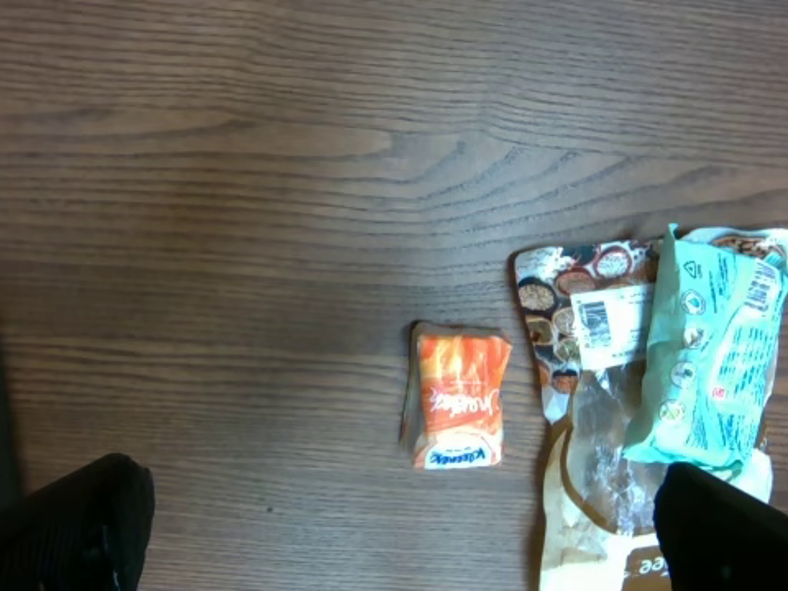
Distance from the claw tips to the teal snack bag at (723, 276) is estimated at 237mm.
Aligning the TCP with the orange packet requires a shift to the right.
Measured along the approach axis, the fingertips are short of the orange packet by 162mm.
